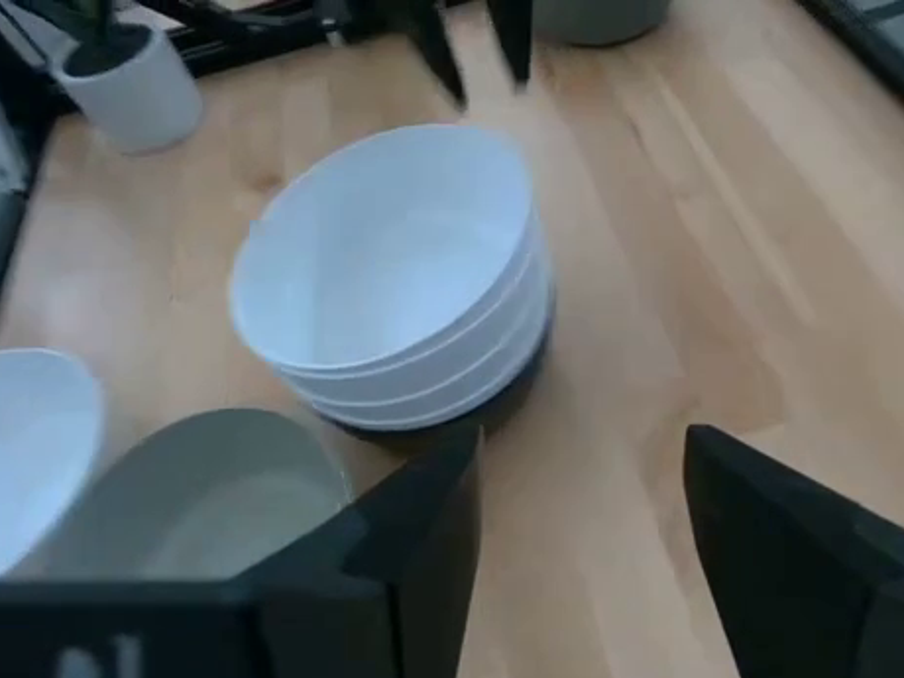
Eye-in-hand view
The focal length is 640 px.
Looking down the gripper's axis, the fingertips are behind the top white bowl at x=382, y=246 by 271 mm.
To grasp the top white bowl at x=382, y=246, the jaws have to slide left.
